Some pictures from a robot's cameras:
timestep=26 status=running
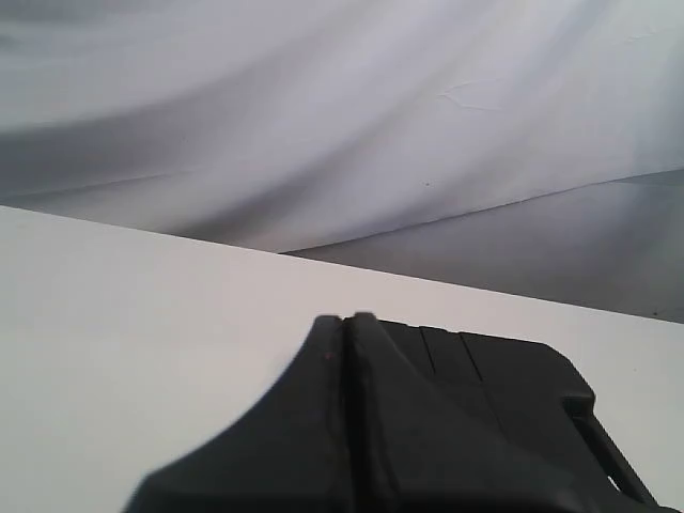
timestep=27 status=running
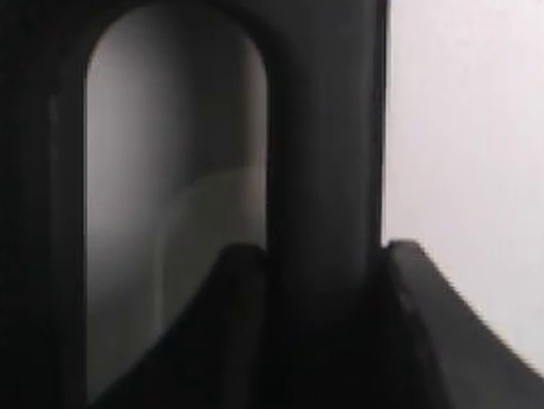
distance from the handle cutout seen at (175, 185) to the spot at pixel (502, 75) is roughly 53 millimetres
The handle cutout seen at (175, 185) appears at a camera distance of 132 millimetres.
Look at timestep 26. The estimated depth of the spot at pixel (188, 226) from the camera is 1025 millimetres.
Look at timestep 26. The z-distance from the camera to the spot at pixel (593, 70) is 920 millimetres.
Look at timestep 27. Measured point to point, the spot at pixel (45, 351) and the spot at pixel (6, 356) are 6 millimetres apart.
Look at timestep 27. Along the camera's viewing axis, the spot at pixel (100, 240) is 133 millimetres out.
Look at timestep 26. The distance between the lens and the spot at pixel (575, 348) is 622 millimetres.
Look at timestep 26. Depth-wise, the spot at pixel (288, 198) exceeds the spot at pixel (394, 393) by 920 millimetres.
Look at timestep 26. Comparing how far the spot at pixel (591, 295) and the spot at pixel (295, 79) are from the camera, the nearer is the spot at pixel (295, 79).
